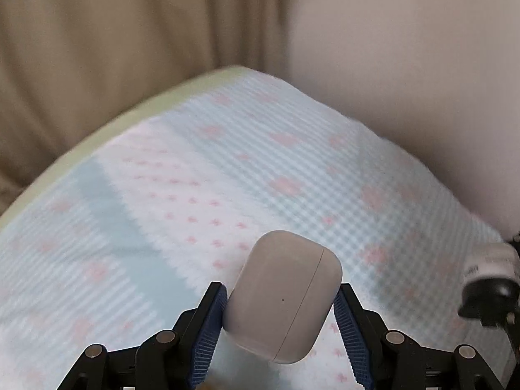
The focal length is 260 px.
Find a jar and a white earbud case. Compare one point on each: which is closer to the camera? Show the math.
Jar: pixel (492, 267), depth ≈ 16.0 cm
White earbud case: pixel (283, 296), depth ≈ 9.6 cm
Compare the depths: 9.6 < 16.0
Answer: white earbud case
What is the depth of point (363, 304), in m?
0.344
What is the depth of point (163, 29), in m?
0.437
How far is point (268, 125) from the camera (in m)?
0.510
